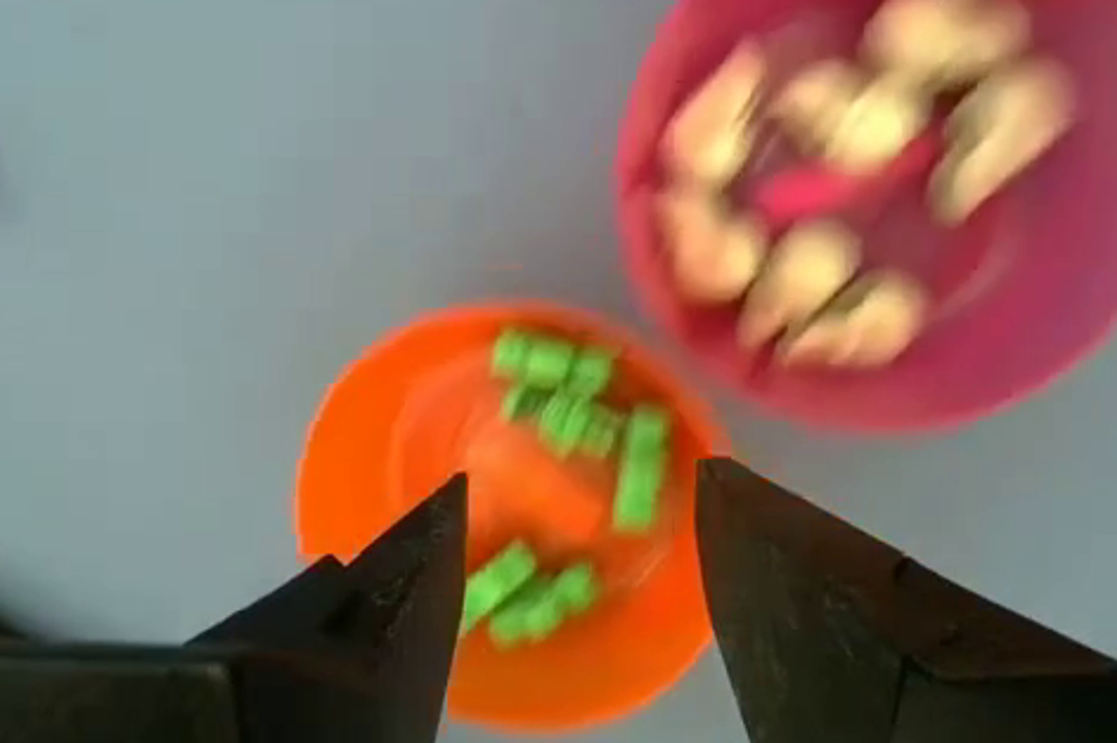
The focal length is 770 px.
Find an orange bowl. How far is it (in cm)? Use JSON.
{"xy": [509, 509], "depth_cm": 24.7}
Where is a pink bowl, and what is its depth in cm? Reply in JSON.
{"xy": [900, 166], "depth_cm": 20.3}
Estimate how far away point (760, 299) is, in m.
0.210
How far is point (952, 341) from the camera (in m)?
0.201
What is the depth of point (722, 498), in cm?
9.0
